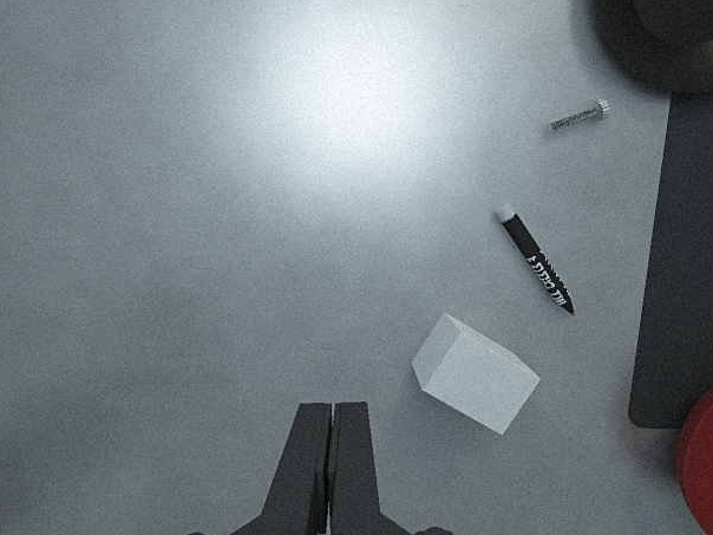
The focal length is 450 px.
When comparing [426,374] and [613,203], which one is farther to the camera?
[613,203]

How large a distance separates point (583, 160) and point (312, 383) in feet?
0.86

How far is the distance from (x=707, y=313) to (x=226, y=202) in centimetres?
37.6

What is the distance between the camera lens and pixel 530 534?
374 millimetres

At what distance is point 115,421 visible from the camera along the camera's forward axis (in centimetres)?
35.0

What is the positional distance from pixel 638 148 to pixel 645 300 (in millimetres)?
115

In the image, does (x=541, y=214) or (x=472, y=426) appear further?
(x=472, y=426)

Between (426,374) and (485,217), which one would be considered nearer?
(426,374)

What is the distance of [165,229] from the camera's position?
32.8 cm

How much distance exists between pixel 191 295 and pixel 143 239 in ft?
0.17

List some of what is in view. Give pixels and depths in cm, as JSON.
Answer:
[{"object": "marker", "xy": [535, 256], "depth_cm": 32.5}, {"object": "bolt", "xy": [595, 111], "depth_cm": 31.3}, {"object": "box", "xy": [473, 374], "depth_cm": 29.5}]

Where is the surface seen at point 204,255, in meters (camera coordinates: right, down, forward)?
(-0.111, -0.009, 0.332)

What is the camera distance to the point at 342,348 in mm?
345

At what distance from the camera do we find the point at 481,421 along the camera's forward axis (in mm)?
301

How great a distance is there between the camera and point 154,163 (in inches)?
12.63

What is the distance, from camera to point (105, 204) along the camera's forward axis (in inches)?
12.77

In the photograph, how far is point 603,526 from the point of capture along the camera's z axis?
374mm

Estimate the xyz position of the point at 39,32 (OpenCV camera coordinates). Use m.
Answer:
(-0.213, -0.158, 0.306)
